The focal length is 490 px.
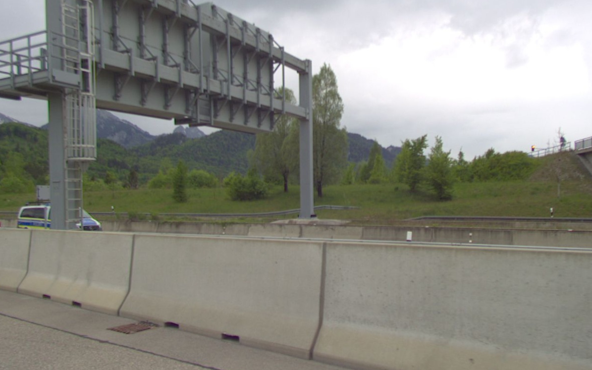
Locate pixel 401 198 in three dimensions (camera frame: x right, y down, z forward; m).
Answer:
(11.83, 1.45, 55.15)

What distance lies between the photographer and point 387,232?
24.1 m

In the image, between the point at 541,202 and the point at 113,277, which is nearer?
the point at 113,277

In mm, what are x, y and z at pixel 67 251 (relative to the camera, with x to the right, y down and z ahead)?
(-3882, 1112, 8464)

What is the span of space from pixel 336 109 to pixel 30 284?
47.5 metres

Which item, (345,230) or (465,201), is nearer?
(345,230)

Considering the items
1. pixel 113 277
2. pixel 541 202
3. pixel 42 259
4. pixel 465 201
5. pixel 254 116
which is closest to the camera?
pixel 113 277

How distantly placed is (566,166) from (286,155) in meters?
34.1

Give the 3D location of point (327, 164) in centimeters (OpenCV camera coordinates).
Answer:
(339, -216, 5383)

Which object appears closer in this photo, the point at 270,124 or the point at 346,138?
the point at 270,124

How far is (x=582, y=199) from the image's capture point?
161 feet

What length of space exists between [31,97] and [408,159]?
5579 centimetres

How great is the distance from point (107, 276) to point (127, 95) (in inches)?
431

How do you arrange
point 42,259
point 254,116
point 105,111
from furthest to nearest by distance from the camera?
point 254,116
point 105,111
point 42,259

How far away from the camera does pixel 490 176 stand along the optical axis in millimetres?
61539

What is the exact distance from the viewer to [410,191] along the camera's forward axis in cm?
5720

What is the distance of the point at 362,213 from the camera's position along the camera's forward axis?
4648 centimetres

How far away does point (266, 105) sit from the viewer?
77.2 ft

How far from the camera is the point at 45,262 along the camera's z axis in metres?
8.87

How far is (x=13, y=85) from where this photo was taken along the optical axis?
13.6 m

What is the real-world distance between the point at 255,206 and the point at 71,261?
159 ft

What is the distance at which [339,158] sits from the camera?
5390 cm

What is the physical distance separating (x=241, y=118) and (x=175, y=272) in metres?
17.0
